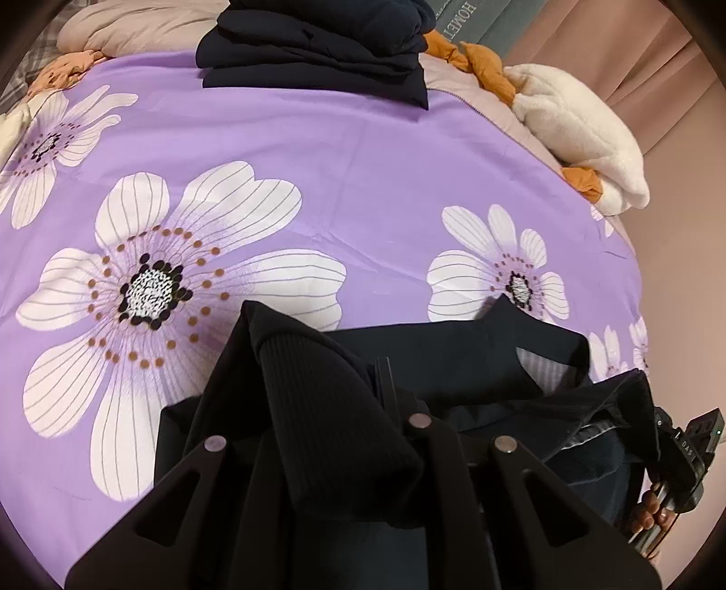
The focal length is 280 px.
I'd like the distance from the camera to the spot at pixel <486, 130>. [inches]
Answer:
Its depth is about 12.9 in.
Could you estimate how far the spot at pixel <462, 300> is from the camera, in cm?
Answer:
22.9 cm.
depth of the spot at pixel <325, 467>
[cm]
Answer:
The spot at pixel <325, 467> sits about 6.2 cm away.
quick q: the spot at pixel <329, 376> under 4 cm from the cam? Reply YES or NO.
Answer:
NO
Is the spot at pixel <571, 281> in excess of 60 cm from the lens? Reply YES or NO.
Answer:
NO
